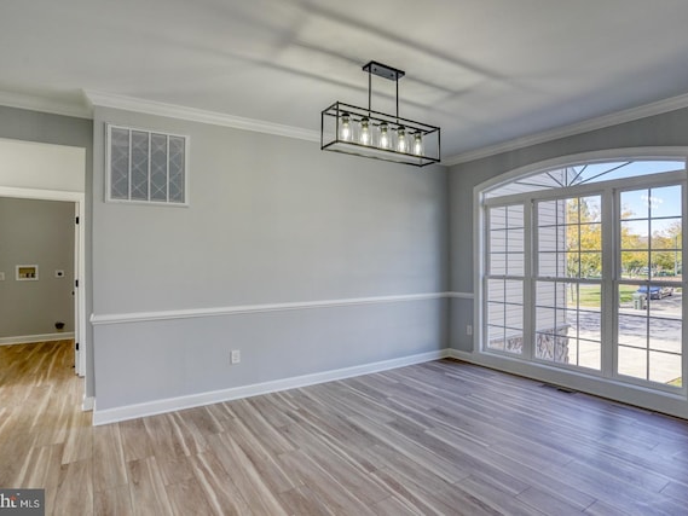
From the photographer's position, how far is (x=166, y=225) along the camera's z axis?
357 centimetres

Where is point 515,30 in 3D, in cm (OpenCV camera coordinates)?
(104, -138, 238)

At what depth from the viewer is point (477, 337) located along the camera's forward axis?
511 centimetres

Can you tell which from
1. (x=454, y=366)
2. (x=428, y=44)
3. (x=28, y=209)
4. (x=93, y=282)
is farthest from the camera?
(x=28, y=209)

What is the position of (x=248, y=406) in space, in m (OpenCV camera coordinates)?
(-0.89, 1.39, 3.68)

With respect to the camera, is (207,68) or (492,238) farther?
(492,238)

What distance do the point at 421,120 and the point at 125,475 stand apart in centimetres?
380

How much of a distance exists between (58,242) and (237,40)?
605cm

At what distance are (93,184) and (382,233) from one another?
302 centimetres

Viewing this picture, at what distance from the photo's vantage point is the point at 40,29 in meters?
2.37

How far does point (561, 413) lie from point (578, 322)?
1.16 m

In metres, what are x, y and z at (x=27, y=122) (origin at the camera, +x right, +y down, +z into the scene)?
(-2.72, -1.16, 3.41)

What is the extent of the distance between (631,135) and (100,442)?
17.2 ft

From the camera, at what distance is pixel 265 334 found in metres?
4.06

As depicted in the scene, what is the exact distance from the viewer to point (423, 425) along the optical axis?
3.24 m

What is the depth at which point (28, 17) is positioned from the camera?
2.25 metres

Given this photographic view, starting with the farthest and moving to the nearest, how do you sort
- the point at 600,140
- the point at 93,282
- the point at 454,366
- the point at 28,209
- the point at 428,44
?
the point at 28,209 > the point at 454,366 > the point at 600,140 > the point at 93,282 > the point at 428,44

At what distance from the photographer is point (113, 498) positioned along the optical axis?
7.49 ft

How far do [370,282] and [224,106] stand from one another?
97.7 inches

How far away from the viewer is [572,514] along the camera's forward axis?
6.94ft

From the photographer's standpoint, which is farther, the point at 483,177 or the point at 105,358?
the point at 483,177

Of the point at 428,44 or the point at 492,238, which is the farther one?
the point at 492,238

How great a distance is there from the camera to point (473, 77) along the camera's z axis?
301 cm
